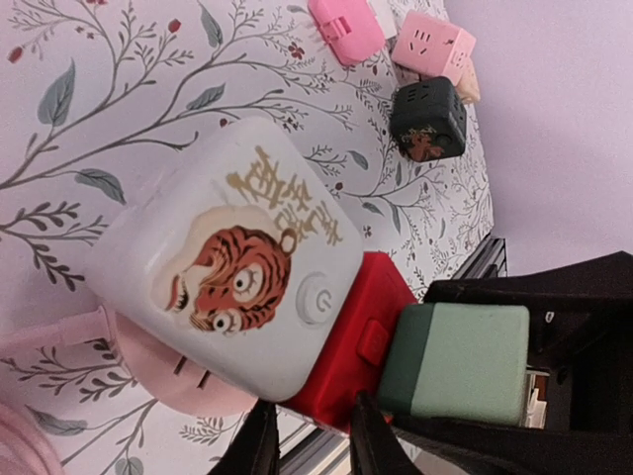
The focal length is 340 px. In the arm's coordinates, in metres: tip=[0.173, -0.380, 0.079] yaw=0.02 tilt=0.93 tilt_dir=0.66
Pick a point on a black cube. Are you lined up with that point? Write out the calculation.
Black cube: at (427, 124)
Going straight down, the gripper lands at: (314, 407)
Offset right in the image ~ 0.183 m
Offset up in the image ~ 0.156 m
Image right, in the arm's axes = (cos(yaw), sin(yaw)) = (cos(0.02), sin(0.02)) = (1.000, 0.020)
Image up, in the arm's axes = (-sin(yaw), cos(yaw)) = (-0.020, 1.000)
Move = offset right * image right + offset up * image up = 0.183 * (1.000, 0.020) + 0.156 * (-0.020, 1.000) = (0.180, 0.160) m
Goal = tip + move = (0.173, -0.380) + (0.180, 0.160) = (0.353, -0.220) m
Length of the move = sqrt(0.180**2 + 0.160**2) = 0.241 m
Lined up (within 0.02 m)? 0.241 >= 0.02, so no
